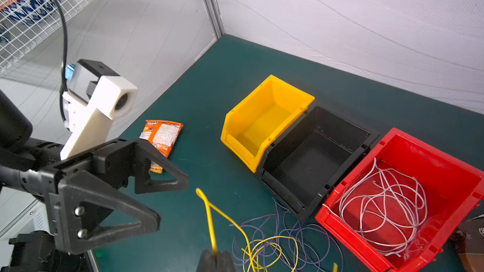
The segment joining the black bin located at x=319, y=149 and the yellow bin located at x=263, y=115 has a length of 5.8 in.
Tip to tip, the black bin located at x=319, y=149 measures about 7.3 in.
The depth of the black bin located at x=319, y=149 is 16.8 in.
